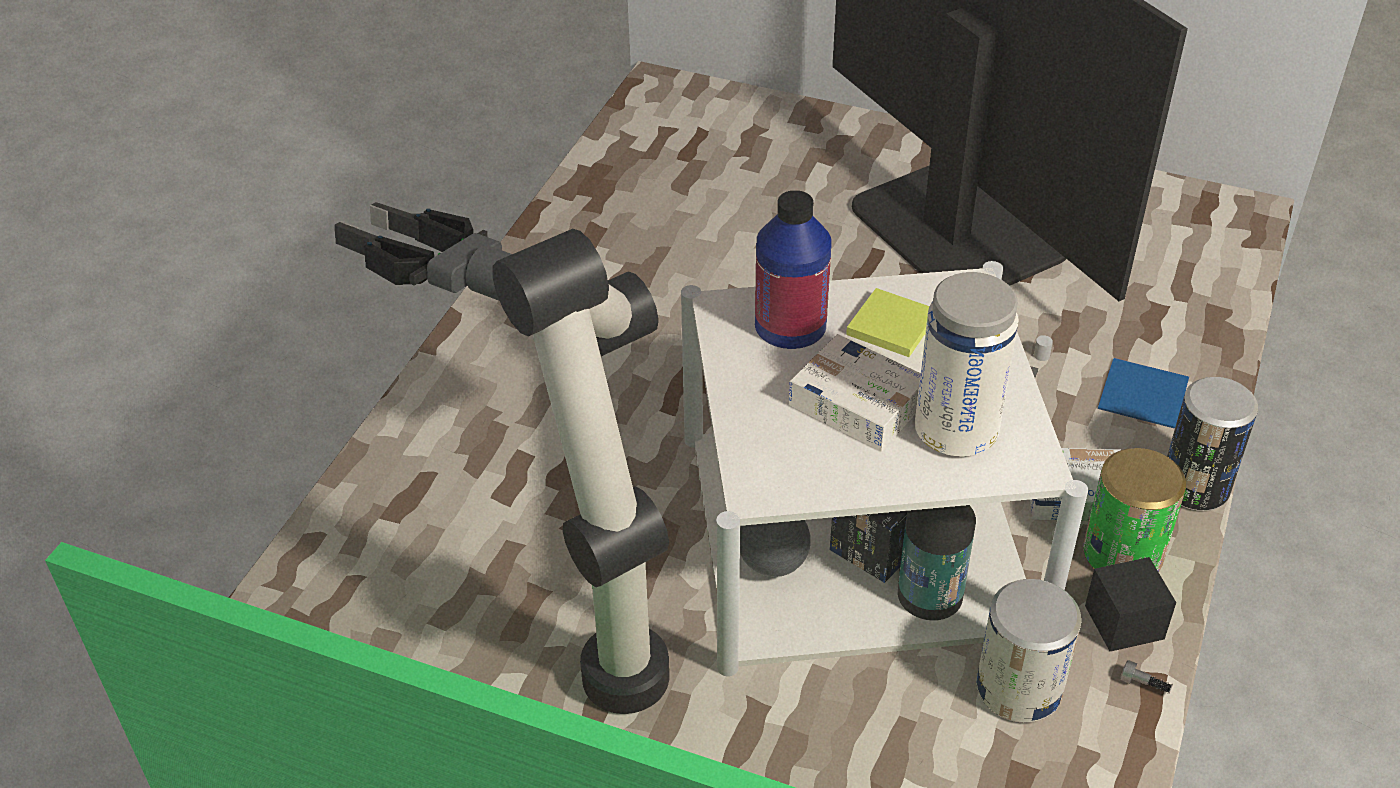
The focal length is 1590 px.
estimated depth of the tile near [890, 322] ... 1.42 m
estimated depth of the jar near [966, 363] ... 1.23 m
the tile near [890, 322] → the block near [1130, 604] length ... 0.32 m
direct distance the jar near [966, 363]–the monitor near [1016, 128] ... 0.52 m
range to the block near [1130, 604] ... 1.38 m
